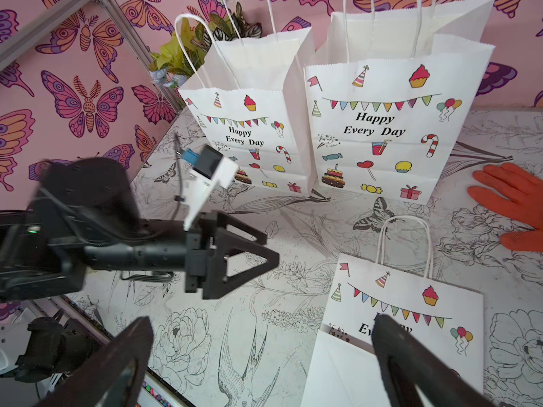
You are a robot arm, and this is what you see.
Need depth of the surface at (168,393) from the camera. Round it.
42 centimeters
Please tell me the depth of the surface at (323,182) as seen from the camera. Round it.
53 centimeters
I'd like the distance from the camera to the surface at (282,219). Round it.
52 centimeters
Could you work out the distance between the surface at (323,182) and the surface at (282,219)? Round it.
12 centimeters
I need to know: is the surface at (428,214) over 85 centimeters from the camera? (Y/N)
N
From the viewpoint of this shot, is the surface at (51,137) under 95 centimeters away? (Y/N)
Y
